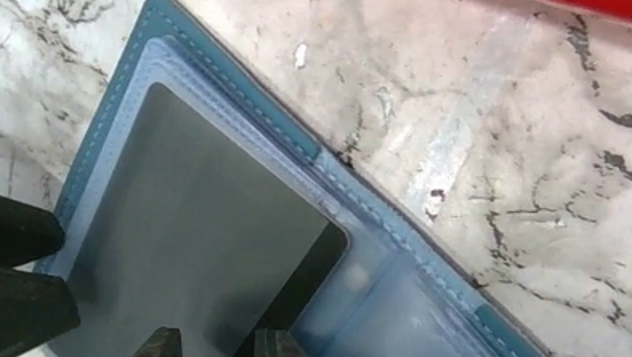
(1) What's the camera's distance to pixel (525, 293), in cm? Leave out the unit.
Solution: 12.4
(2) what is distance between pixel (238, 138) and pixel (89, 93)
Report lengths in cm. Leave out the unit.
Solution: 5.3
(3) Pixel (326, 157) — depth, in cm? Leave out the unit.
Solution: 14.2
(4) Estimate depth: pixel (238, 138). Report lengths in cm. Leave out the unit.
Solution: 15.2
(5) From pixel (525, 293), how far is pixel (326, 157), in cm? Leave out the unit.
Solution: 4.6
(6) Tell me how far into the scene pixel (515, 351) sits, measured from the camera. Report lengths in cm. Leave out the unit.
Solution: 12.4
(7) Measure the straight-line distance from pixel (461, 311) to pixel (515, 351). Report lengths in cm. Leave out the unit.
Solution: 1.2
(8) Which is the closer of the two, pixel (89, 93) or pixel (461, 311)?
Solution: pixel (461, 311)
